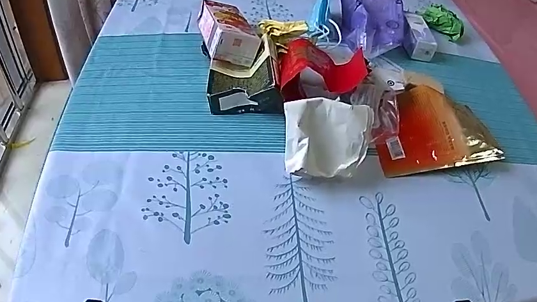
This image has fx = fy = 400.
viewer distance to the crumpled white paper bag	365 mm
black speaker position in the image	No black speaker in this image
